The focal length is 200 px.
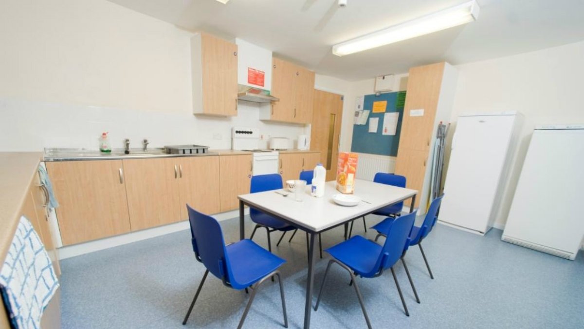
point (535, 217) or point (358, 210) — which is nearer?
point (358, 210)

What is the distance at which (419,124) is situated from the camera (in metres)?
3.40

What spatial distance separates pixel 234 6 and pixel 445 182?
145 inches

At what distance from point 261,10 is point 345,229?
261 centimetres

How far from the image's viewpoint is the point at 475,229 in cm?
294

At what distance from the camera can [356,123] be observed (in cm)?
485

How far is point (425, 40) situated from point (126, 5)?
3569mm

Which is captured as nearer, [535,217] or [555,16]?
[555,16]

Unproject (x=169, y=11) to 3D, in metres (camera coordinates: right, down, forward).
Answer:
(-1.39, -1.73, 2.32)

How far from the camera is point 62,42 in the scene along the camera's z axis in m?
2.05

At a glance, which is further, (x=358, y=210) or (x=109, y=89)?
(x=109, y=89)

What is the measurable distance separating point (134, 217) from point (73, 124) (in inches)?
45.7

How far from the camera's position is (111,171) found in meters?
2.04

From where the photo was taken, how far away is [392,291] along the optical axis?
5.76ft

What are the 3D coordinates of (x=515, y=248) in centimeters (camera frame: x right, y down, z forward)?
(283, 106, 260)

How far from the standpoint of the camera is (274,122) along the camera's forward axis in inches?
154

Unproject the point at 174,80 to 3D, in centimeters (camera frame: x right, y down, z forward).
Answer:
(-156, -111, 271)

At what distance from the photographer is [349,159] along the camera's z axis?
1.82 metres

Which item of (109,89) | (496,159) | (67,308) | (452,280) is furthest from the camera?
(496,159)

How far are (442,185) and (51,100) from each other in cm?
537

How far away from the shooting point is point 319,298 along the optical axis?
1.49 metres

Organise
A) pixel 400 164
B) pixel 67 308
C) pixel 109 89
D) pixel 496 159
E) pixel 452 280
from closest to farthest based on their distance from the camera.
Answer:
pixel 67 308 → pixel 452 280 → pixel 109 89 → pixel 496 159 → pixel 400 164

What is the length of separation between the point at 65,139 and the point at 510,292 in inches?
178
